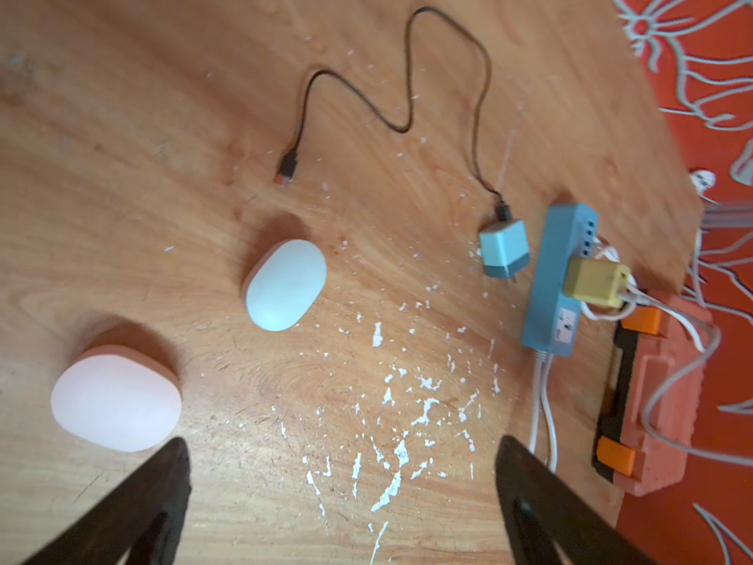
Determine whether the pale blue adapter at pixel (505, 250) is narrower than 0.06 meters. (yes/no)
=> yes
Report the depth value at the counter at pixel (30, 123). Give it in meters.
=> I'd say 0.156 meters.
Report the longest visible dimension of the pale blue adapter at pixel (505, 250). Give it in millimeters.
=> close to 73 millimeters
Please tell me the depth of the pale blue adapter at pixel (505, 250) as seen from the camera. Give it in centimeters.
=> Estimated at 29.8 centimeters.
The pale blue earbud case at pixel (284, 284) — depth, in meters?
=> Its depth is about 0.197 meters.
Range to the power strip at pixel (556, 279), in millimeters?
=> Close to 347 millimeters.
